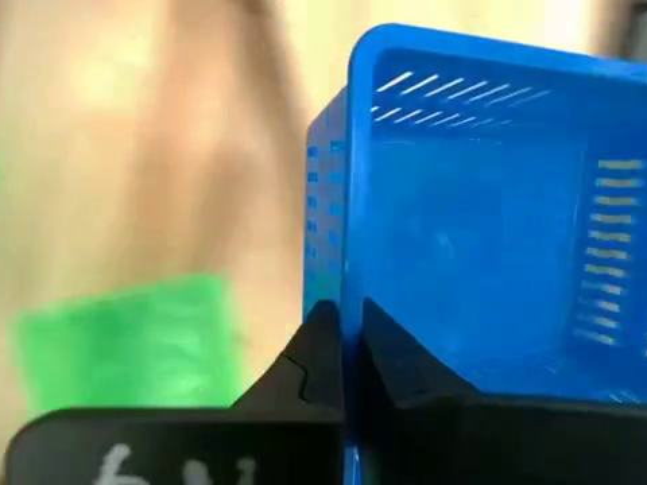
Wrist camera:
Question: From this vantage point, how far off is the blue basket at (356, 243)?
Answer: Roughly 3.4 in.

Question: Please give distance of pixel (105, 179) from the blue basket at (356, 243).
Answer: Somewhere around 10.0 in.

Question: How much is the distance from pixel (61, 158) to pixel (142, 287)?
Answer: They're about 4.0 in apart.

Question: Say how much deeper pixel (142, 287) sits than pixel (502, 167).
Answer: Around 3.6 in deeper.

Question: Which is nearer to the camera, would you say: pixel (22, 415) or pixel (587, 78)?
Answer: It's pixel (587, 78).

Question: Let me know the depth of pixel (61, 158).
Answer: I'd estimate 10.6 in.

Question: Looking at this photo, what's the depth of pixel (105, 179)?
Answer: It's 11.2 in away.

